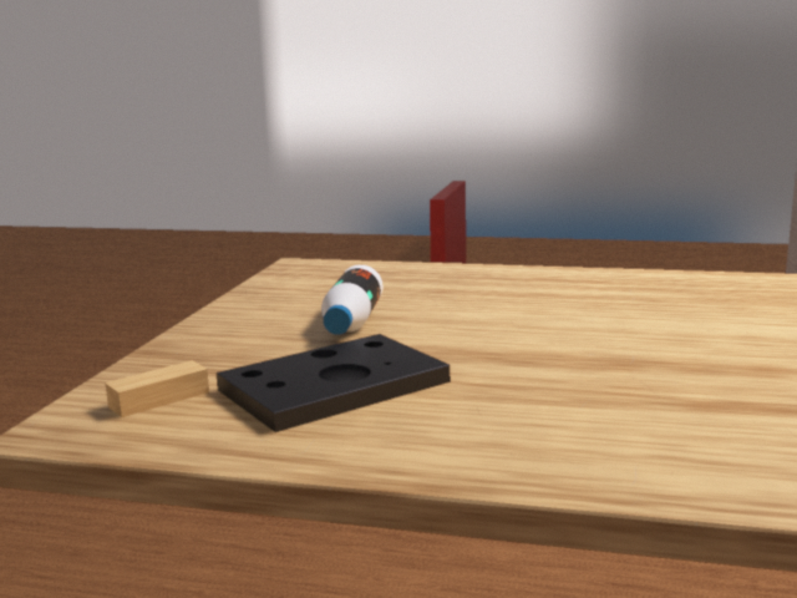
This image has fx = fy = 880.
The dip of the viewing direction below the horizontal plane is 16 deg.
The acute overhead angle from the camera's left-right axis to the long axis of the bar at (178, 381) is 39 deg.
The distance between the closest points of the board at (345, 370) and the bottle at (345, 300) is 0.031 m.
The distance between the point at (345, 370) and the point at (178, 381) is 0.153 m.
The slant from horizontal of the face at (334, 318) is 89 deg.
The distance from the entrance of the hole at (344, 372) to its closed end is 0.005 m.
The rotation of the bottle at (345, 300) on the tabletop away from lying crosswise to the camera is 82 deg.
